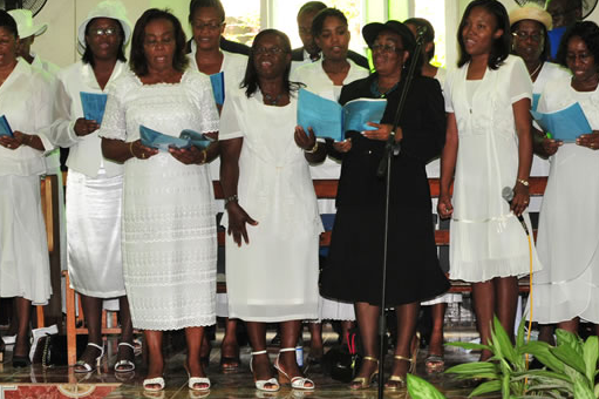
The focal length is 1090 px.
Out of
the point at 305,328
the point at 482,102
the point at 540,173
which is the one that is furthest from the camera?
the point at 305,328

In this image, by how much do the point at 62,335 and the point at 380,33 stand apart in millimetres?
2359

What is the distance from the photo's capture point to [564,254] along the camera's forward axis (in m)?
4.91

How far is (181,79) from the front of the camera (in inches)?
196

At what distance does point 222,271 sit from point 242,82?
54.6 inches

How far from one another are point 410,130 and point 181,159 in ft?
3.34

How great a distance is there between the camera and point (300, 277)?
496cm

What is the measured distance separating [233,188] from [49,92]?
50.0 inches

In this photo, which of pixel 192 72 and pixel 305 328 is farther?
pixel 305 328

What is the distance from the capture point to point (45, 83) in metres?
5.63

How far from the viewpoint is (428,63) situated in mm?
5437

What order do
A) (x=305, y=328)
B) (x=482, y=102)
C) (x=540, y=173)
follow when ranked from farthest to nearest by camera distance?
(x=305, y=328)
(x=540, y=173)
(x=482, y=102)

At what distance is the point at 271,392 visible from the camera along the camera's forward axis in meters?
4.86

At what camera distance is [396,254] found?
4764 millimetres

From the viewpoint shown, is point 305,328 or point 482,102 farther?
point 305,328

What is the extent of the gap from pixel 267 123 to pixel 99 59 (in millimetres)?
1037

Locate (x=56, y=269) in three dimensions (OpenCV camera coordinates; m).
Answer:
(-1.29, 0.37, 5.85)

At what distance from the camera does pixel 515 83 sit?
4.74 metres

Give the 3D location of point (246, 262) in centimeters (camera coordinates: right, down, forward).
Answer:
(-24, 29, 498)

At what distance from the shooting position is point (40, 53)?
8888 mm

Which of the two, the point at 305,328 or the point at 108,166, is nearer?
the point at 108,166

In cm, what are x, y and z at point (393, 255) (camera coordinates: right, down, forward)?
(41, 25, 476)

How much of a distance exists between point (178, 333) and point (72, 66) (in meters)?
1.66
